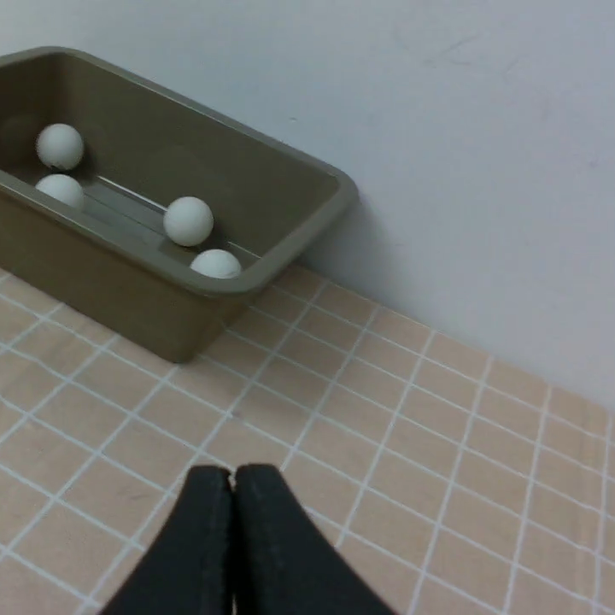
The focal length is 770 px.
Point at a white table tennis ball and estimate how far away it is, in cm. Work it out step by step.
Position in the image: (188, 216)
Opposite edges: (170, 239), (205, 204)
Span in the image = sqrt((205 - 170)^2 + (239 - 204)^2) = 49 px
Actual span ≈ 3.9 cm
Depth = focal length * actual span / span in the image = 770 * 3.9 / 49 = 61.3 cm
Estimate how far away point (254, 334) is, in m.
0.57
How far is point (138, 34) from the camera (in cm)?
64.4
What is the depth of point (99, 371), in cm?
49.9
